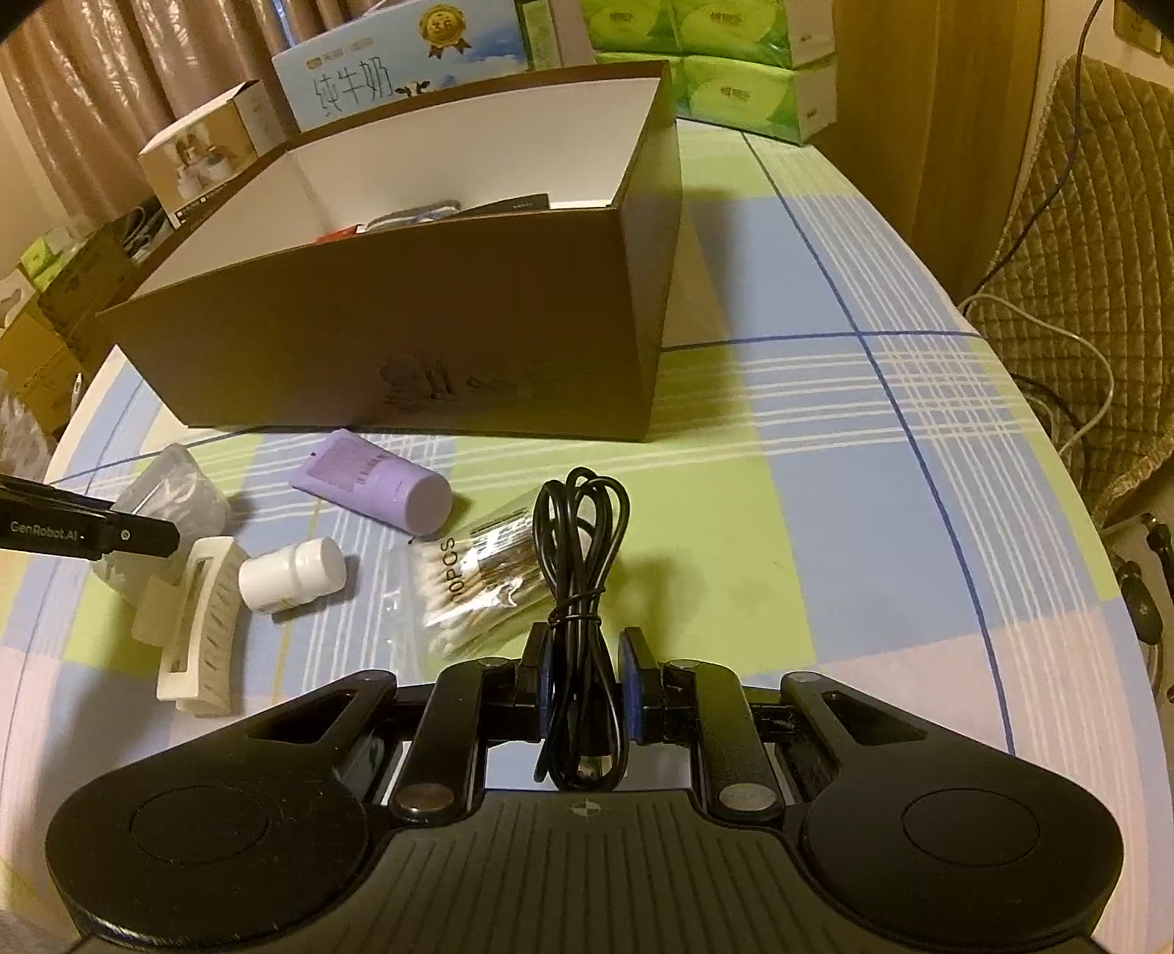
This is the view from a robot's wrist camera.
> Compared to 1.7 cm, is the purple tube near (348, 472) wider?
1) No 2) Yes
2
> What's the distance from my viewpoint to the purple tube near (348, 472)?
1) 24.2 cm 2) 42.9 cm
1
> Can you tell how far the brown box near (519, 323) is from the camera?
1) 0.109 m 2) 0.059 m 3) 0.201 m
3
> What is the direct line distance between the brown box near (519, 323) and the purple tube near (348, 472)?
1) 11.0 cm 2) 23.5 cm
1
